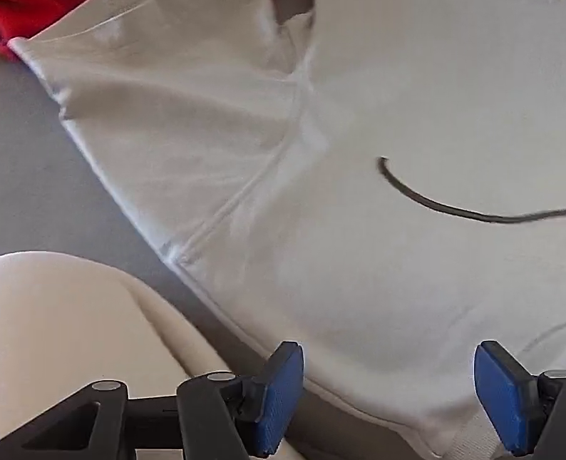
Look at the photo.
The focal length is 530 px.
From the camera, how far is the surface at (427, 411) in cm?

19.5 centimetres.

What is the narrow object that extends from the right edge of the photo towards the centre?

A thin, dark, cord-like strip

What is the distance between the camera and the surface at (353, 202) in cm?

23.6 centimetres.

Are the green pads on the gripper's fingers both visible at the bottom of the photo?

Two finger pads are visible at the bottom, but they are blue rather than green.

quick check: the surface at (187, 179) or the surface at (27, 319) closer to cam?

The surface at (27, 319).

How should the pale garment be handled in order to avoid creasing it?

It should be gripped gently, smoothed flat and folded along its seams.

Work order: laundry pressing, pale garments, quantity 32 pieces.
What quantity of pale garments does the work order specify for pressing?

The work order specifies 32 pieces.

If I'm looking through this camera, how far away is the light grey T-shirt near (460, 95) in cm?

30.1 centimetres.

